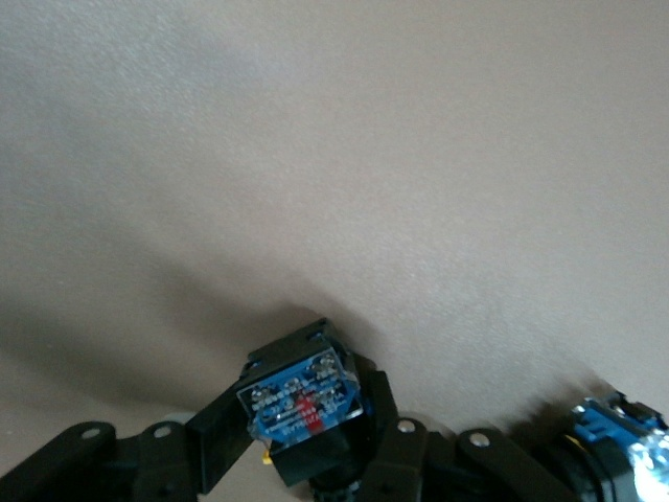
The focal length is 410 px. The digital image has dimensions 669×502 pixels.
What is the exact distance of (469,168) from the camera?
5.85 inches

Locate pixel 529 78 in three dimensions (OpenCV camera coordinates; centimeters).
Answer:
(7.0, -6.4, 14.6)

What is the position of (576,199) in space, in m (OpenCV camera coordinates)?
(0.093, -0.022, 0.157)

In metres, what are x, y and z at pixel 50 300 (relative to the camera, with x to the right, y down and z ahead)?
(-0.096, 0.015, 0.135)

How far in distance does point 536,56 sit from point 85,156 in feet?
0.521

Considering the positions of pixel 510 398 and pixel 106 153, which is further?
pixel 510 398

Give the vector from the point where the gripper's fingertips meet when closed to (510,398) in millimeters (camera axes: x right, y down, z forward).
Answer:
(82, -2, 4)

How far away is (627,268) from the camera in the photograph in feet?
0.544

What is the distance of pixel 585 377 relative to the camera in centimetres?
17.2

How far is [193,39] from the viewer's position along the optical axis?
12.8 centimetres

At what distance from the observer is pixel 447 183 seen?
14.8 centimetres

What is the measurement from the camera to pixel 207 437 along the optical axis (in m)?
0.113

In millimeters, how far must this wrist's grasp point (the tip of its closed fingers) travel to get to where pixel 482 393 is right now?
70

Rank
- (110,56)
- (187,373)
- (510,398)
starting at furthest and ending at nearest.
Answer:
(510,398)
(187,373)
(110,56)

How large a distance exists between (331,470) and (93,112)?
0.441 feet

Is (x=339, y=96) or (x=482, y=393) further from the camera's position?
(x=482, y=393)

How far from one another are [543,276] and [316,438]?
0.352 feet

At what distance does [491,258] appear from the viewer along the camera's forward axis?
15.6cm

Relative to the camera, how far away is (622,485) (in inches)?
5.85

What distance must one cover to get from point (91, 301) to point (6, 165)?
0.162ft

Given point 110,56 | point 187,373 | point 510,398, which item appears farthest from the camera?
point 510,398

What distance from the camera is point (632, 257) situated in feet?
0.543

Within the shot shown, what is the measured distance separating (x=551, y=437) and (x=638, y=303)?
0.223 ft

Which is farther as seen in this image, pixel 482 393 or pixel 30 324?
pixel 482 393

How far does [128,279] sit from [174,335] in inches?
0.97

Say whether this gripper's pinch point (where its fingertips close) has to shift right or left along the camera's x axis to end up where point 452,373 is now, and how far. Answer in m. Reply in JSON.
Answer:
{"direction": "right", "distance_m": 0.056}
